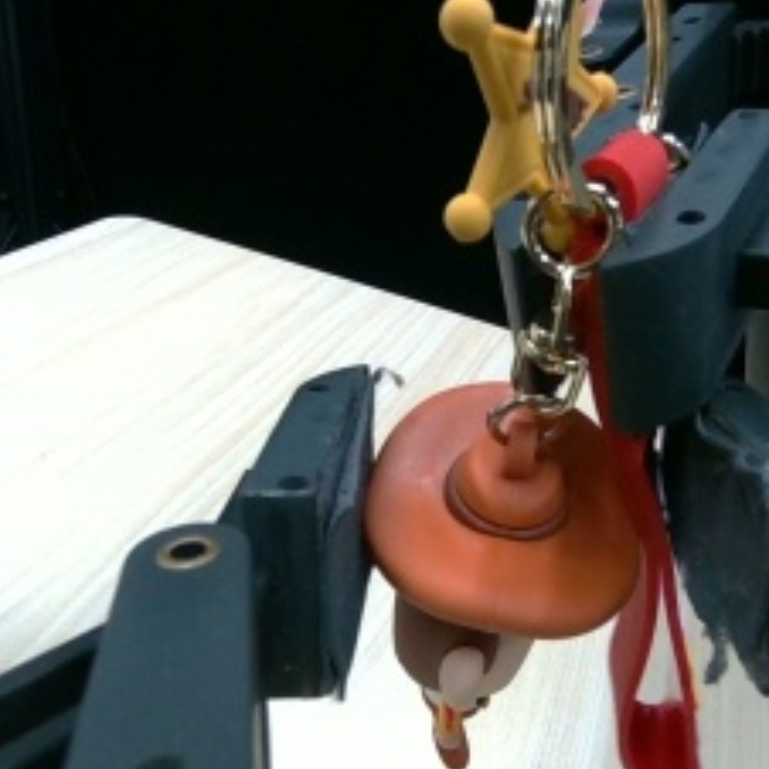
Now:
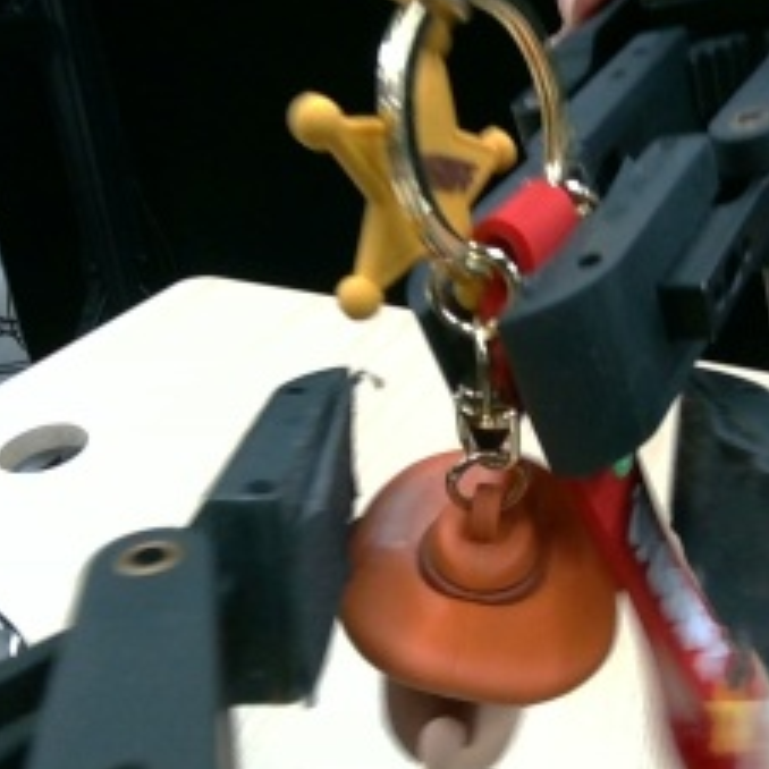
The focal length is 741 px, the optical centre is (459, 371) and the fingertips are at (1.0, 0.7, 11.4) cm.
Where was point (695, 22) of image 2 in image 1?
[744, 0]
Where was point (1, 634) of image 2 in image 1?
out of view
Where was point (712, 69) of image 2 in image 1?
[755, 51]
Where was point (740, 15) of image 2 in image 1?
out of view
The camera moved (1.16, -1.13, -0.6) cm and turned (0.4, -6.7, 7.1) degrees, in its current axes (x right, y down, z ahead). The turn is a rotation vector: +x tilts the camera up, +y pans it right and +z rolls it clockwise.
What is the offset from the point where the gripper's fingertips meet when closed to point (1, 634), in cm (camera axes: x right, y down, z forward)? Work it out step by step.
In image 1: out of view, so can't triangulate
Estimated depth ≈ 20.6 cm
Right of the camera ≈ -12.9 cm
Down from the camera ≈ 7.4 cm
Offset = (right, down, depth) - fingertips = (-12.9, 7.4, 20.6) - (1.0, 0.7, 11.4) = (-13.9, 6.7, 9.2) cm
Between the fingers? no
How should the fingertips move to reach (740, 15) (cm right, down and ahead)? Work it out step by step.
In image 1: out of view, so can't triangulate
Estimated depth ≈ 13.3 cm
Right of the camera = (x - centre x) · depth / focal length = (740 - 459) · 13.3 / 741 = 5.0 cm
Down from the camera = (y - centre y) · depth / focal length = (15 - 371) · 13.3 / 741 = -6.4 cm
Offset = (right, down, depth) - fingertips = (5.0, -6.4, 13.3) - (1.0, 0.7, 11.4) = (4.0, -7.1, 1.9) cm
Between the fingers? no
